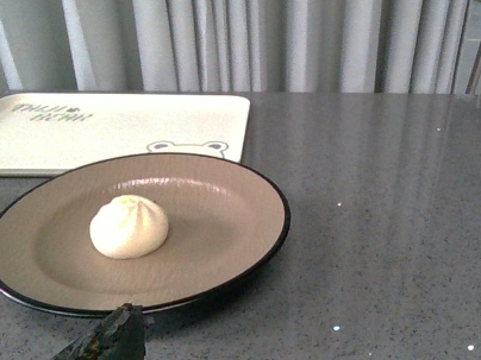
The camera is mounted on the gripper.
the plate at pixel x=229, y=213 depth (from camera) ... 41.0 centimetres
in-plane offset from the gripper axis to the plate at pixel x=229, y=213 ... 6.0 centimetres to the left, 13.6 centimetres down
